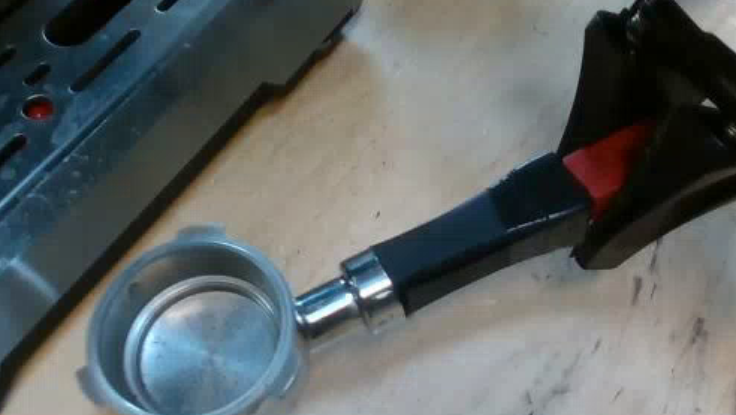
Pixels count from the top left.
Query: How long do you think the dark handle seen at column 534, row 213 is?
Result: 0.070 metres.
